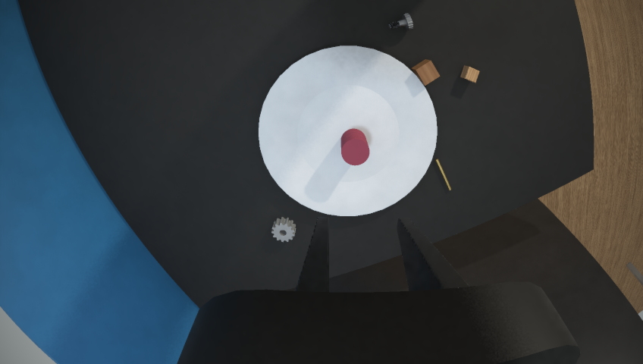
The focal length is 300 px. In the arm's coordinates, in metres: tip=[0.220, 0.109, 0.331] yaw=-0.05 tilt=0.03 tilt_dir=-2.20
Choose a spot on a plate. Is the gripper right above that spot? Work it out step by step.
Plate: at (335, 108)
Spot straight below the gripper: (345, 105)
Gap right in the picture ≈ -0.014 m
Gap up in the picture ≈ -0.004 m
Picture right, in the arm's axes = (cos(yaw), sin(yaw)) = (cos(-0.05), sin(-0.05)) = (0.999, -0.050)
Picture up, in the arm's axes = (-sin(yaw), cos(yaw)) = (0.050, 0.999)
Move = gap right * picture right + gap up * picture up = -0.014 * (0.999, -0.050) + (-0.004) * (0.050, 0.999) = (-0.014, -0.003) m
Target = tip + move = (0.220, 0.109) + (-0.014, -0.003) = (0.206, 0.106) m
Distance to move = sqrt((-0.014)^2 + (-0.003)^2) = 0.014 m
Lined up (within 0.02 m)? 0.014 < 0.02, so yes
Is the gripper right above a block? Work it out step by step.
Block: at (425, 71)
Spot straight below the gripper: (345, 105)
Gap right in the picture ≈ 0.107 m
Gap up in the picture ≈ 0.058 m
Picture right, in the arm's axes = (cos(yaw), sin(yaw)) = (cos(-0.05), sin(-0.05)) = (0.999, -0.050)
Picture up, in the arm's axes = (-sin(yaw), cos(yaw)) = (0.050, 0.999)
Move = gap right * picture right + gap up * picture up = 0.107 * (0.999, -0.050) + 0.058 * (0.050, 0.999) = (0.110, 0.053) m
Target = tip + move = (0.220, 0.109) + (0.110, 0.053) = (0.330, 0.162) m
Distance to move = sqrt(0.110^2 + 0.053^2) = 0.122 m
Lined up (within 0.02 m)? 0.122 >= 0.02, so no
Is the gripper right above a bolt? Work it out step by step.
Bolt: at (403, 23)
Spot straight below the gripper: (345, 105)
Gap right in the picture ≈ 0.074 m
Gap up in the picture ≈ 0.123 m
Picture right, in the arm's axes = (cos(yaw), sin(yaw)) = (cos(-0.05), sin(-0.05)) = (0.999, -0.050)
Picture up, in the arm's axes = (-sin(yaw), cos(yaw)) = (0.050, 0.999)
Move = gap right * picture right + gap up * picture up = 0.074 * (0.999, -0.050) + 0.123 * (0.050, 0.999) = (0.080, 0.119) m
Target = tip + move = (0.220, 0.109) + (0.080, 0.119) = (0.300, 0.228) m
Distance to move = sqrt(0.080^2 + 0.119^2) = 0.143 m
Lined up (within 0.02 m)? 0.143 >= 0.02, so no
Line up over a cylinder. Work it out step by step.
Cylinder: at (354, 147)
Spot straight below the gripper: (345, 105)
Gap right in the picture ≈ 0.012 m
Gap up in the picture ≈ -0.045 m
Picture right, in the arm's axes = (cos(yaw), sin(yaw)) = (cos(-0.05), sin(-0.05)) = (0.999, -0.050)
Picture up, in the arm's axes = (-sin(yaw), cos(yaw)) = (0.050, 0.999)
Move = gap right * picture right + gap up * picture up = 0.012 * (0.999, -0.050) + (-0.045) * (0.050, 0.999) = (0.010, -0.046) m
Target = tip + move = (0.220, 0.109) + (0.010, -0.046) = (0.230, 0.063) m
Distance to move = sqrt(0.010^2 + (-0.046)^2) = 0.047 m
Already lined up (within 0.02 m)? 0.047 >= 0.02, so no
